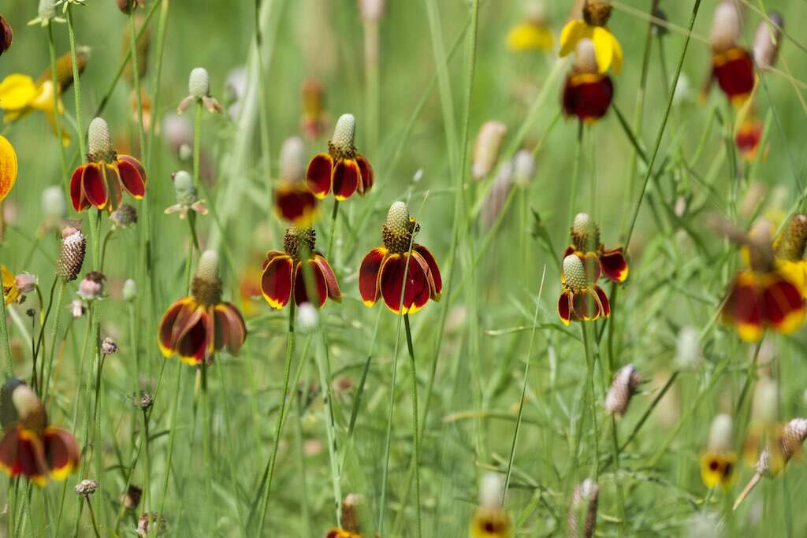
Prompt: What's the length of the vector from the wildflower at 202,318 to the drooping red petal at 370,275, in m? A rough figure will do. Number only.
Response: 0.06

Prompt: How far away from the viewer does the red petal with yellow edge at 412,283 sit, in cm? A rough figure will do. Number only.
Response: 55

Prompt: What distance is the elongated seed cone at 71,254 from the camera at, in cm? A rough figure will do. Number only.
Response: 57

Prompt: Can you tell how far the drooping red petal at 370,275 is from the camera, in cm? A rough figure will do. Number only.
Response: 55

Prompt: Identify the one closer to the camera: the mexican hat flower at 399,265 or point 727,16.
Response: mexican hat flower at 399,265

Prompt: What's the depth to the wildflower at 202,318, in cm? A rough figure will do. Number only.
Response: 54

